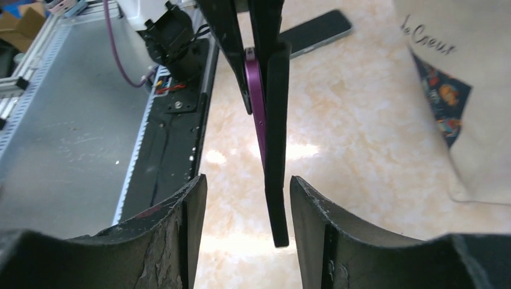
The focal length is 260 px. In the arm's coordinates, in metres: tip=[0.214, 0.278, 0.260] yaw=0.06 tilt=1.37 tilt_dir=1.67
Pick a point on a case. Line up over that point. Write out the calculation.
Case: at (277, 156)
Spot straight below the gripper: (286, 243)
Gap right in the image ≈ 0.016 m (measured in the arm's xy plane; from this camera angle, the point appears left of the landing spot)
Gap up in the image ≈ 0.019 m
Image right, in the arm's axes = (cos(yaw), sin(yaw)) = (cos(0.06), sin(0.06)) = (0.998, 0.060)
Image up, in the arm's axes = (-sin(yaw), cos(yaw)) = (-0.060, 0.998)
Move = gap right × image right + gap up × image up = 0.016 × (0.998, 0.060) + 0.019 × (-0.060, 0.998) = (0.015, 0.020) m
New position = tip + move = (0.214, 0.278) + (0.015, 0.020) = (0.229, 0.298) m
Distance to move = √(0.015² + 0.020²) = 0.025 m
Already lined up (within 0.02 m)? 0.025 ≥ 0.02, so no
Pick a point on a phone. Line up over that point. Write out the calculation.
Phone: at (255, 102)
Spot straight below the gripper: (286, 243)
Gap right in the image ≈ 0.008 m (measured in the arm's xy plane; from this camera angle, the point appears left of the landing spot)
Gap up in the image ≈ 0.040 m
Image right, in the arm's axes = (cos(yaw), sin(yaw)) = (cos(0.06), sin(0.06)) = (0.998, 0.060)
Image up, in the arm's axes = (-sin(yaw), cos(yaw)) = (-0.060, 0.998)
Move = gap right × image right + gap up × image up = 0.008 × (0.998, 0.060) + 0.040 × (-0.060, 0.998) = (0.006, 0.040) m
New position = tip + move = (0.214, 0.278) + (0.006, 0.040) = (0.220, 0.318) m
Distance to move = √(0.006² + 0.040²) = 0.040 m
Already lined up (within 0.02 m)? 0.040 ≥ 0.02, so no
